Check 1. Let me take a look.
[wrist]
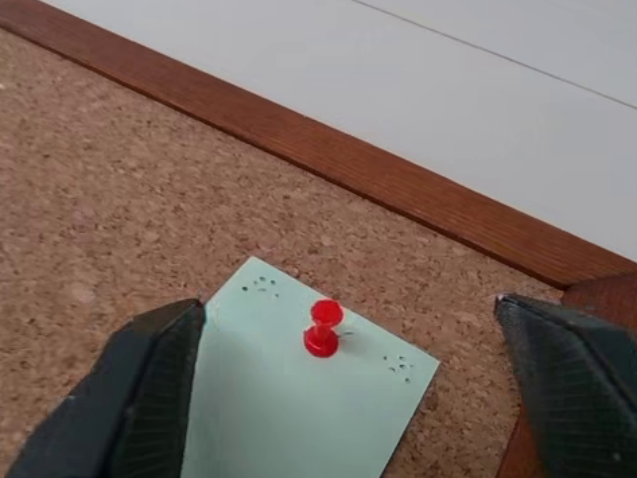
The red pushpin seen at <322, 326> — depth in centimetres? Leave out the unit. 10.7
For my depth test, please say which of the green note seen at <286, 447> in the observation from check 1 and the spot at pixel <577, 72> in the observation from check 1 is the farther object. spot at pixel <577, 72> in the observation from check 1
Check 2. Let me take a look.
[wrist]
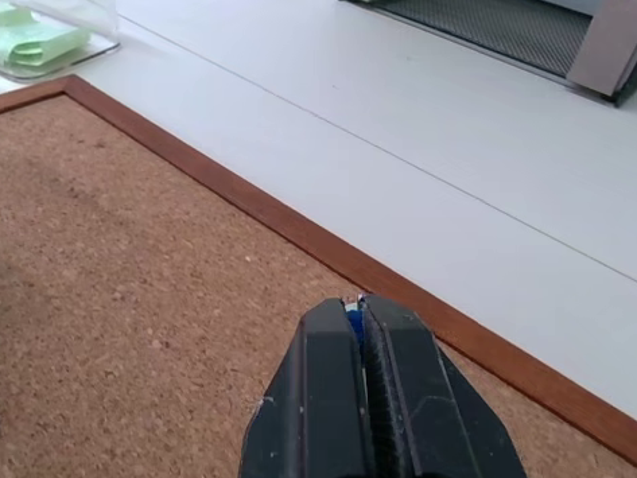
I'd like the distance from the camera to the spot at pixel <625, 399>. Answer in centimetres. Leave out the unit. 21.2
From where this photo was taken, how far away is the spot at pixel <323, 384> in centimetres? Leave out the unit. 6.7
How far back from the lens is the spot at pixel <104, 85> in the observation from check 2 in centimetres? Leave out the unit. 36.5
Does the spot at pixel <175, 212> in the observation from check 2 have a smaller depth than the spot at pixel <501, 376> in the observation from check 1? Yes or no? No
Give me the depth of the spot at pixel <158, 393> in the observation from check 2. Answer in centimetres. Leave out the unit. 17.5
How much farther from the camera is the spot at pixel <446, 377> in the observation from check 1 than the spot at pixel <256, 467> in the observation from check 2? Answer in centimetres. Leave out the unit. 5.4
